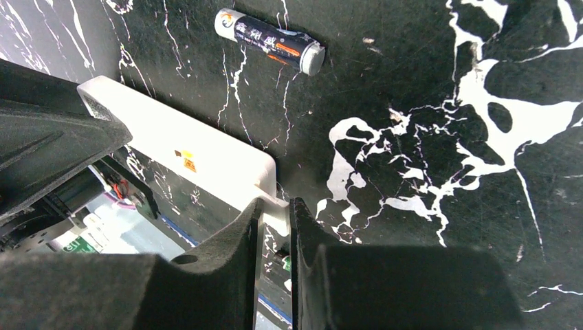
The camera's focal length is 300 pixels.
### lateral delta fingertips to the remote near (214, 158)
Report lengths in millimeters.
31 mm to the left

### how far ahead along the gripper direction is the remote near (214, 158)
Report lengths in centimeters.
2.0 cm

